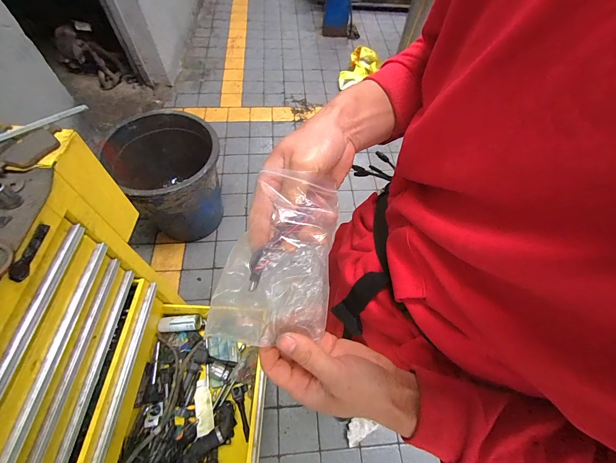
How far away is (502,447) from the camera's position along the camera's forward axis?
0.26 m

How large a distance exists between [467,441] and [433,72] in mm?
342

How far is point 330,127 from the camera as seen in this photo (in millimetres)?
290

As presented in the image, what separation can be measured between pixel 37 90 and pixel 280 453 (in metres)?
1.67

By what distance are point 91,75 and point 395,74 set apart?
2.49 metres

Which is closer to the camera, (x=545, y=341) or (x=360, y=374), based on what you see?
(x=545, y=341)

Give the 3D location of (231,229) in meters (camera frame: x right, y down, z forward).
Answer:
(-0.428, -0.013, 1.619)

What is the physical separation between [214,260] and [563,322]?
5.044 ft

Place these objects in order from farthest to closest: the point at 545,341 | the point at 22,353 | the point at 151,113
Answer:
the point at 151,113 → the point at 22,353 → the point at 545,341

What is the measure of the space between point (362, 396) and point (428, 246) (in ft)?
0.52

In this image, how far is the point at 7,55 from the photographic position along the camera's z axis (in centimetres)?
94.7

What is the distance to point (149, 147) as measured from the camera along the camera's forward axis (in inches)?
55.64

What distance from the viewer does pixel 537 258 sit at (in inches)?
7.65

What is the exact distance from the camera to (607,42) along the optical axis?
0.15 metres

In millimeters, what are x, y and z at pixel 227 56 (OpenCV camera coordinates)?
(-685, -1496, 2489)

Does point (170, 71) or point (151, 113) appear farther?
point (170, 71)

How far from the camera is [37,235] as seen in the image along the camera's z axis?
0.47 metres

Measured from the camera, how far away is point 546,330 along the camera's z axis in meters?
0.20

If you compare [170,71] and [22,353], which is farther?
[170,71]

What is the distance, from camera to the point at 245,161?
6.254 ft

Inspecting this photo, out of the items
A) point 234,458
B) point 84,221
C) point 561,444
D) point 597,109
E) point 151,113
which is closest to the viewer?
point 597,109

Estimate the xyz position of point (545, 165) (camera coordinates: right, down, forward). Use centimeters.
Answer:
(15.2, -4.2, 18.6)

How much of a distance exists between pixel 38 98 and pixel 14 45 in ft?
0.57
